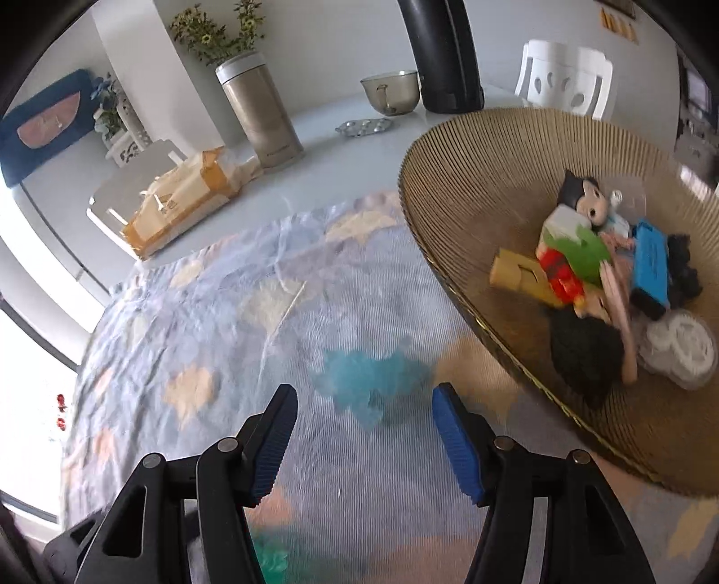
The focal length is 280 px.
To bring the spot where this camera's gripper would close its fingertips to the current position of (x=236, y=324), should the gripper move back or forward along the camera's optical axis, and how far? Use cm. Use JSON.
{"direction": "forward", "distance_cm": 5.7}

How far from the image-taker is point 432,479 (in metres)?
0.102

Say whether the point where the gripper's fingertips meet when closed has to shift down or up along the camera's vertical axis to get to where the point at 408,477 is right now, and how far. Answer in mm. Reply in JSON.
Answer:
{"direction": "down", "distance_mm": 33}

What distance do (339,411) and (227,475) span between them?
0.248 ft

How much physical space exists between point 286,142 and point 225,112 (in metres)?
0.523

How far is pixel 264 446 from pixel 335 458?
52 millimetres

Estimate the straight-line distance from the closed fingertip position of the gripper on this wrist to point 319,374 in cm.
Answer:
3.0

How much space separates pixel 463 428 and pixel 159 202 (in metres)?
0.435

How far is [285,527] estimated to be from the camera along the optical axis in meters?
0.102

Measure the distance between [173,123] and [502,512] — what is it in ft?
3.223

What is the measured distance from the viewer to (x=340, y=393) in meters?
0.137

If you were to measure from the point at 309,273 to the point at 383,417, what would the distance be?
0.115 metres

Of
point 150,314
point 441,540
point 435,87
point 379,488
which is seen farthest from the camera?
point 435,87

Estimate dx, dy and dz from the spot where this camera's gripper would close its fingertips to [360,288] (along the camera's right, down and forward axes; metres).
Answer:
(-0.002, -0.056, 0.044)

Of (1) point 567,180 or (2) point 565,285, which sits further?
(1) point 567,180

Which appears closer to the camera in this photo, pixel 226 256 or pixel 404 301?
pixel 404 301

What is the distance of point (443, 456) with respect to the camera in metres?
0.107

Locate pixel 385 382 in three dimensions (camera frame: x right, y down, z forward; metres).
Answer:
(0.011, 0.031, 0.134)

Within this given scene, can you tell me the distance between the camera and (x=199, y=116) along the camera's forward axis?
1.722 ft

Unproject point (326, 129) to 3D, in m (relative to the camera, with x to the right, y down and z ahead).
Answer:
(-0.069, -0.364, 0.438)

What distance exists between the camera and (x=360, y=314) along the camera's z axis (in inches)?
6.37

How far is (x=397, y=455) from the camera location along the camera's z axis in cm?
11.2

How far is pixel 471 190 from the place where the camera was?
0.480 feet

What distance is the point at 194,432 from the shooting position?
0.144 meters

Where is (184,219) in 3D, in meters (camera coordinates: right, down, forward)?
(-0.252, -0.140, 0.315)

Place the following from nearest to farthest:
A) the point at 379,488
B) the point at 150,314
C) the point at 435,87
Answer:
1. the point at 379,488
2. the point at 150,314
3. the point at 435,87

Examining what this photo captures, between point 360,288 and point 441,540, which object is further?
point 360,288
